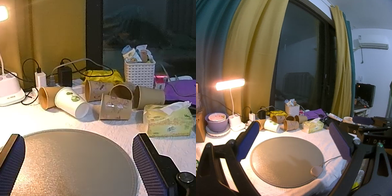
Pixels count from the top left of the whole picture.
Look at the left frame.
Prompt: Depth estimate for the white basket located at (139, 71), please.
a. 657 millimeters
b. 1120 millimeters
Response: a. 657 millimeters

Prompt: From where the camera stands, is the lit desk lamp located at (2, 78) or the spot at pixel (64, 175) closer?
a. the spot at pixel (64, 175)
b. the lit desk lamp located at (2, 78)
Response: a. the spot at pixel (64, 175)

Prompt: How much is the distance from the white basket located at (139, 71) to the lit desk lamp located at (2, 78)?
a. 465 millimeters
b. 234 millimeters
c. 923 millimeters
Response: a. 465 millimeters

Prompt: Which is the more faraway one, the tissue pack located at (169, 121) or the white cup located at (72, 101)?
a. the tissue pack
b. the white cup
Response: b. the white cup

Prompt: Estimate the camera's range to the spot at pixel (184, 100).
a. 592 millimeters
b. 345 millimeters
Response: a. 592 millimeters

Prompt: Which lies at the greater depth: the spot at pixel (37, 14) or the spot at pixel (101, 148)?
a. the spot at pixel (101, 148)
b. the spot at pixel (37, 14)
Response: b. the spot at pixel (37, 14)

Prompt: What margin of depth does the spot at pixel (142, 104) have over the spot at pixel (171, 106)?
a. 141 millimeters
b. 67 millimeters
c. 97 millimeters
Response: c. 97 millimeters

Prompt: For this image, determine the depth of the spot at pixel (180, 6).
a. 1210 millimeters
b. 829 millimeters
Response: b. 829 millimeters

